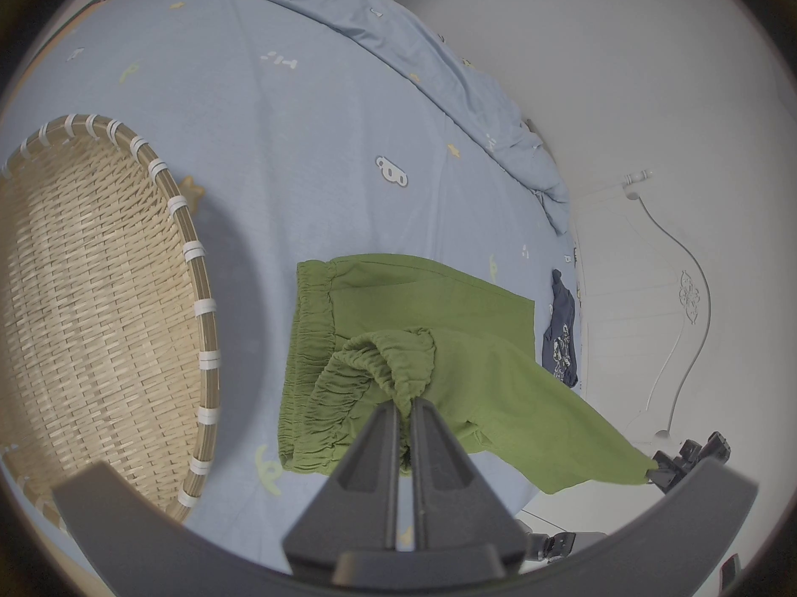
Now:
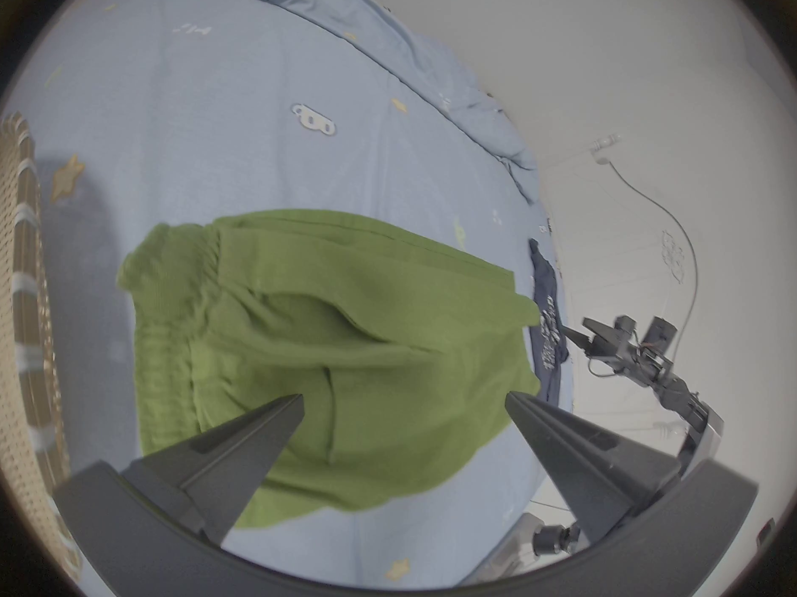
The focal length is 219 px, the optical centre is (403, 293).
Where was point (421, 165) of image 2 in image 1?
[468, 208]
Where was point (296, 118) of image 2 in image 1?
[379, 170]
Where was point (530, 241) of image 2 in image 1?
[554, 271]
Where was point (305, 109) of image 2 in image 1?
[386, 162]
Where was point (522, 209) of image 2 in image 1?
[550, 240]
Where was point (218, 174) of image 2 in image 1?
[328, 220]
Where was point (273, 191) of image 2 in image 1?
[367, 236]
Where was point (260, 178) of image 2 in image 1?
[358, 225]
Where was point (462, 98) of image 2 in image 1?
[506, 138]
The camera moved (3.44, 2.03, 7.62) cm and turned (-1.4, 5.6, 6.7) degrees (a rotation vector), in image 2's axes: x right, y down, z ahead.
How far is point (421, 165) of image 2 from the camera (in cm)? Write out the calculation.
Same point in image 1: (468, 208)
Lens distortion: too large to triangulate
Depth by eye ≈ 29.5 cm
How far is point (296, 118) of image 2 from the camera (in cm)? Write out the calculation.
Same point in image 1: (379, 170)
Lens distortion: too large to triangulate
Depth by eye ≈ 16.9 cm
